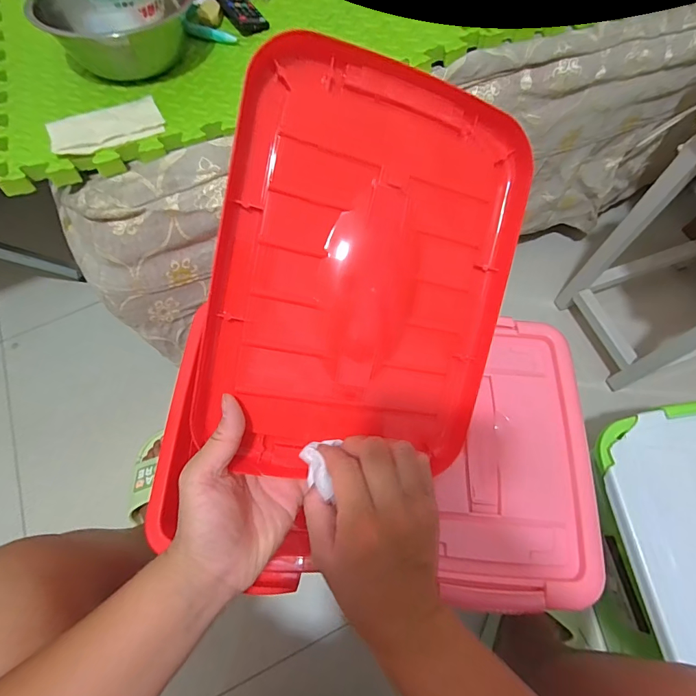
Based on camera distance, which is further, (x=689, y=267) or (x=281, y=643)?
(x=689, y=267)

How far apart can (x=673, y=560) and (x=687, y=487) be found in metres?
0.09

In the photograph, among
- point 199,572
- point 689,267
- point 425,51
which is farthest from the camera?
point 689,267

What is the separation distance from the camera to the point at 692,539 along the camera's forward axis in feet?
1.58

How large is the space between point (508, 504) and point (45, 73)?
73.2 centimetres

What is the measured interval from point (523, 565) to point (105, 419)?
787 millimetres

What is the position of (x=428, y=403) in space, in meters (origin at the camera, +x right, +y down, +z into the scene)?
(0.064, 0.044, 0.314)

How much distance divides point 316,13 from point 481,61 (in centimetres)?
25.0

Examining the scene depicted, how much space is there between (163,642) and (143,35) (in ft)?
1.97

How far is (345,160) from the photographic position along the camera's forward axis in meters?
0.26

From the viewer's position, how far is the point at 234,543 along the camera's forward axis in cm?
24.6

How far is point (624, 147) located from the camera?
717 millimetres

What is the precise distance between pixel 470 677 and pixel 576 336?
0.78 m

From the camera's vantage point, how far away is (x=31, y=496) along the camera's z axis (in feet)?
2.41

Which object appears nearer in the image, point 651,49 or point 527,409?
point 527,409

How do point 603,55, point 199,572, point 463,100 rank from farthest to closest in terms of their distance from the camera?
point 603,55, point 463,100, point 199,572

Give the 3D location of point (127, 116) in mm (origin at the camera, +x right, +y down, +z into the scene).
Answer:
(-260, -272, 465)

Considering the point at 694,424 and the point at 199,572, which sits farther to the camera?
the point at 694,424

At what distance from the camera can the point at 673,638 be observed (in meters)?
0.44

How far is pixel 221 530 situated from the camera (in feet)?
0.79

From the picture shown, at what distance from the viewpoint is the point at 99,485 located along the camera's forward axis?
73.9cm

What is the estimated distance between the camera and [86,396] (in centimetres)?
82.9

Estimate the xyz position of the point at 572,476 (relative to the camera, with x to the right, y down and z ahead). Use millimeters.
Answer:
(198, 114, 350)
